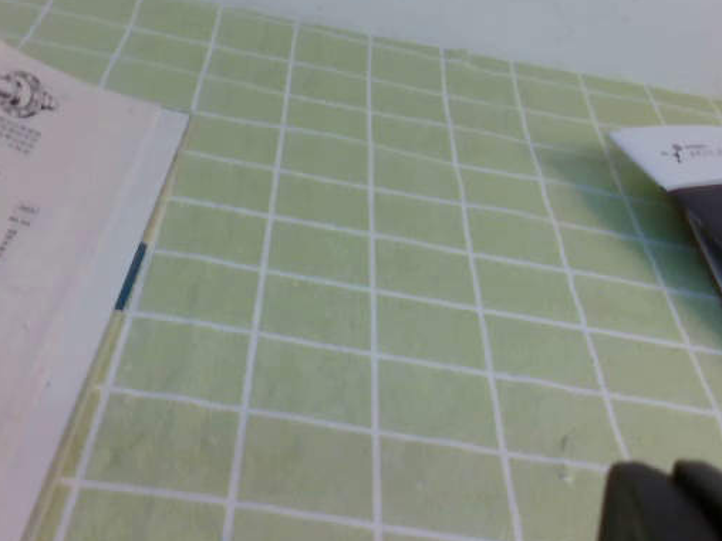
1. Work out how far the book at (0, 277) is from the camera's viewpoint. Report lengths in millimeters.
It's 312 millimeters away.
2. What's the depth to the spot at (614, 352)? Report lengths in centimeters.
Somewhere near 37.8 centimeters.
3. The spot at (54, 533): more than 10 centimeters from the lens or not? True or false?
True
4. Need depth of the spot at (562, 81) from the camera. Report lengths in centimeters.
The camera is 58.0 centimeters from the spot at (562, 81).
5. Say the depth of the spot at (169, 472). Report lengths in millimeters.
275 millimeters from the camera.
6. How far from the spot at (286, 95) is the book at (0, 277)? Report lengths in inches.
That's roughly 8.4 inches.
